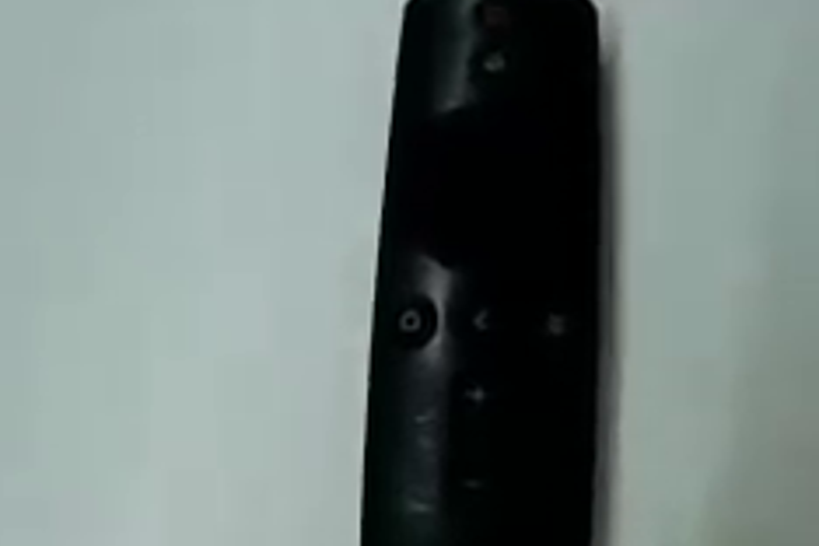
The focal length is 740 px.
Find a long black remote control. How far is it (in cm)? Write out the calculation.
Position in the image: (491, 222)
Edges: (369, 400), (597, 408)
Size in pixels = sqrt((597 - 369)^2 + (408 - 400)^2) = 228 px
True size ≈ 3.4 cm
Depth = focal length * true size / size in pixels = 740 * 3.4 / 228 = 11.0 cm
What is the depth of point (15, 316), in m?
0.137
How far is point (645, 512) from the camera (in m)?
0.125
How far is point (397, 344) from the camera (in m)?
0.111
